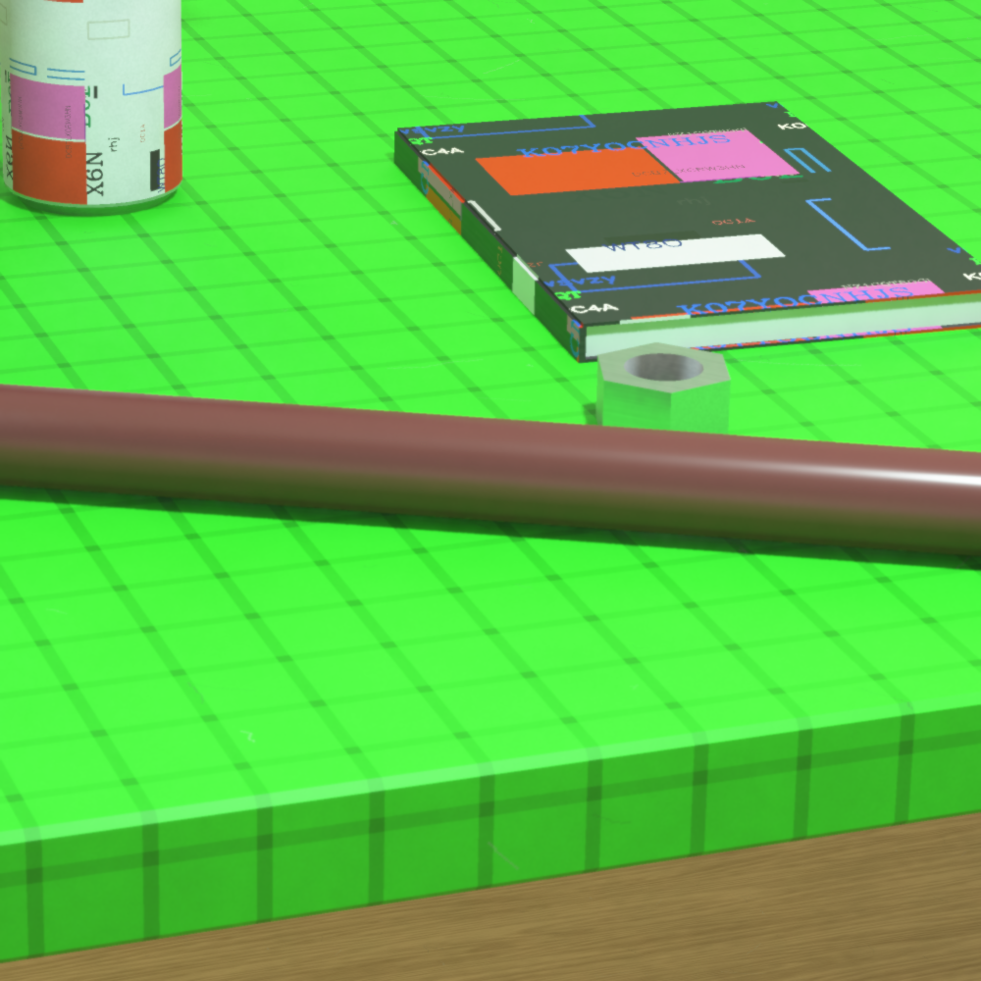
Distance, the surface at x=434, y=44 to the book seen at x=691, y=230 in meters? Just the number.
0.24
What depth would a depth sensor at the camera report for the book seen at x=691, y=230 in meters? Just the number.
1.14
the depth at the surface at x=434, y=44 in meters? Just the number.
1.35
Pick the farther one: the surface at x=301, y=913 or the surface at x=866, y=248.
surface at x=866, y=248
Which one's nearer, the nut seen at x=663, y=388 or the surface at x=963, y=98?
nut seen at x=663, y=388
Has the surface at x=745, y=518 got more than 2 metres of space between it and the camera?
No.
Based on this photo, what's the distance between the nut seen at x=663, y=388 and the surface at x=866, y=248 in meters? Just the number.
0.14
